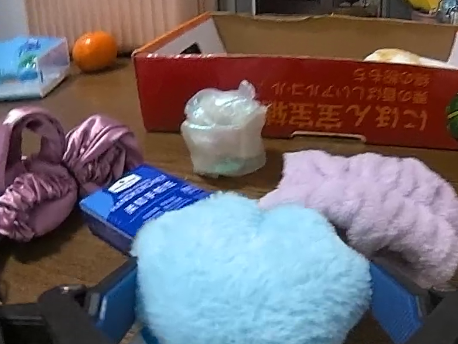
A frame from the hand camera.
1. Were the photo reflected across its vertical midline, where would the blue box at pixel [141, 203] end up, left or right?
right
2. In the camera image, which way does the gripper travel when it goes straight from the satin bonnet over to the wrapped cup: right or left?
right
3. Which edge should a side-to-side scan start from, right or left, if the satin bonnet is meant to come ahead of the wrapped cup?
left
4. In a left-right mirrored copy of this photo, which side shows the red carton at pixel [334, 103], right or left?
left
